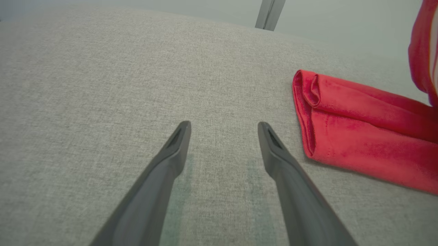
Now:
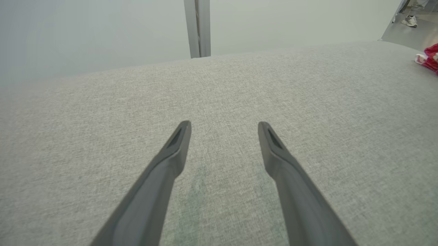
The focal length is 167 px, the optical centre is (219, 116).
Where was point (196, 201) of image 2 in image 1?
[276, 112]
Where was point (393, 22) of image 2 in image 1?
out of view
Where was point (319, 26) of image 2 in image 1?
[387, 42]
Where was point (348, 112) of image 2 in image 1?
hidden
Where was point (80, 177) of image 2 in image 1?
[198, 74]
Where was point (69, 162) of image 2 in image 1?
[189, 64]
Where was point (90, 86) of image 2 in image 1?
[192, 23]
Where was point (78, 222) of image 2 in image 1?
[200, 96]
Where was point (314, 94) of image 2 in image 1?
[371, 85]
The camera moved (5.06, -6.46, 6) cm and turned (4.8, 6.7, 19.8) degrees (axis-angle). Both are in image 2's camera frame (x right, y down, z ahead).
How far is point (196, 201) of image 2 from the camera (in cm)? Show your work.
In image 1: (276, 112)
Lens distortion: small
Without the rotation = (276, 112) rotated by (-4.8, -6.7, -19.8) degrees = (253, 110)
Disparity in y = 110 - 201 = -91 px
Pixels from centre = 110 - 116 = -6 px
Depth = (focal length · move down - pixels from centre · move ahead) / disparity = (167 · (-6.46) - (-6) · 6) / (-91) = (-1078.82 - (-36)) / (-91) = -1042.82 / (-91) = 11.5 cm
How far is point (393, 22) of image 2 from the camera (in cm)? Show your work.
In image 1: out of view, so can't triangulate
Estimated depth ≈ 78.8 cm
